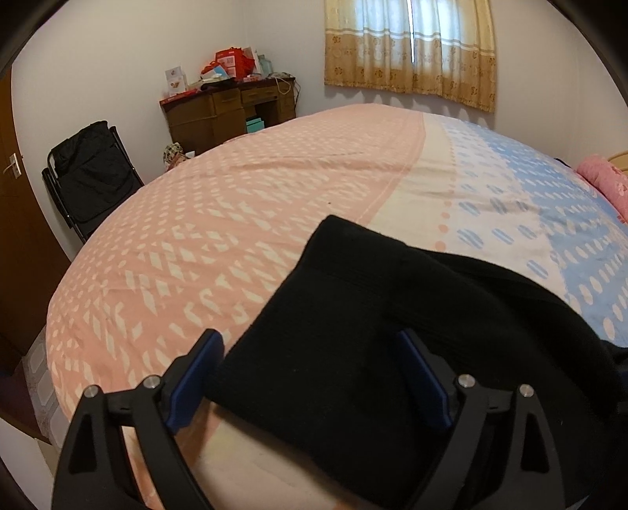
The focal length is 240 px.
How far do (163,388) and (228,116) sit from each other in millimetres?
1824

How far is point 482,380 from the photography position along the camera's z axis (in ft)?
0.288

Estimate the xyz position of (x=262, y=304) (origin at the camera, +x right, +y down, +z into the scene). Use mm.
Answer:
(-25, 21, 134)

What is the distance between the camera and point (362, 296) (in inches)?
4.76

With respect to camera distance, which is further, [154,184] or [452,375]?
[154,184]

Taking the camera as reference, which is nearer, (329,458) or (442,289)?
(329,458)

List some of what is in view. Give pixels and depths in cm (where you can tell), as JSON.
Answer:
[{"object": "black pants", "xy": [353, 334], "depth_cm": 10.8}, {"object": "curtained window", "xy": [408, 47]}, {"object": "bed", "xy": [236, 216], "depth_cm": 20.5}, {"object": "pink pillow", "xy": [605, 181]}, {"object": "cluttered wooden desk", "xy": [228, 110], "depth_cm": 137.8}, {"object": "black folding chair", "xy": [90, 173]}]

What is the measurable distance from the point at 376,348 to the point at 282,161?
0.881 ft

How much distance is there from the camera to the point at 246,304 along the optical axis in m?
0.134

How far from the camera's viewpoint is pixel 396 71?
142.1cm

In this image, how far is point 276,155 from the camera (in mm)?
327

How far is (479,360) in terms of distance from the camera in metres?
0.094

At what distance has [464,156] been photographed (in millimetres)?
392

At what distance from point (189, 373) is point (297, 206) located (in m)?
0.174

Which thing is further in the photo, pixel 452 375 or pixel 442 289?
pixel 442 289

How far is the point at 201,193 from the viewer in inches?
9.72

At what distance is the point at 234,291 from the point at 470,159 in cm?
51.2

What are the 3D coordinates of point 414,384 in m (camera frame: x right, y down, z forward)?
(0.044, 0.048, 0.083)
